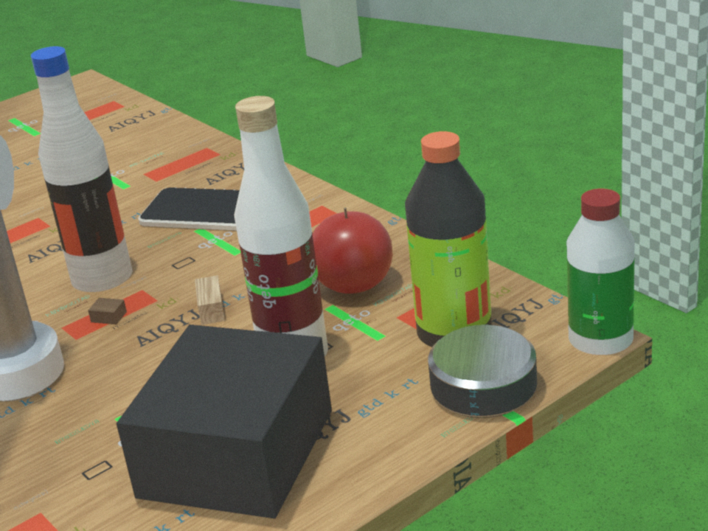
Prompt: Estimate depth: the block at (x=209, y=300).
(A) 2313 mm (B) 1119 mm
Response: B

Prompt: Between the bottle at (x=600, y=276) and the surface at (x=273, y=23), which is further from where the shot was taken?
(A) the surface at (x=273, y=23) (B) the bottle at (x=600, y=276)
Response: A

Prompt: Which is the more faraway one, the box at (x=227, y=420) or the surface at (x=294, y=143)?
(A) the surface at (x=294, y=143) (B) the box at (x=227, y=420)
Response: A

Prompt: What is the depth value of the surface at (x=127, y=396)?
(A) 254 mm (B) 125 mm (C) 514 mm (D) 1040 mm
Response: D

